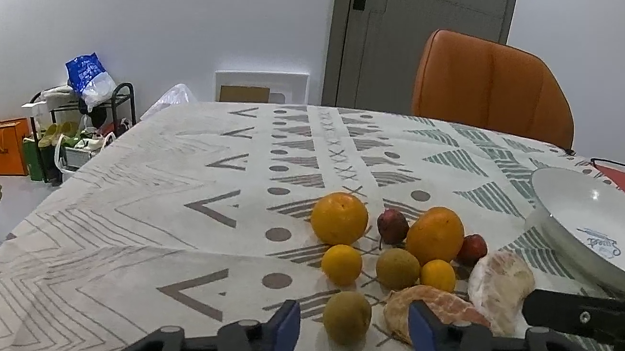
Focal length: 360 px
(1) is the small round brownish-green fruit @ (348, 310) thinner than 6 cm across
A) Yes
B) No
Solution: A
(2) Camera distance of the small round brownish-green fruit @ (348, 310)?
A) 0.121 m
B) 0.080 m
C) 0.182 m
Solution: C
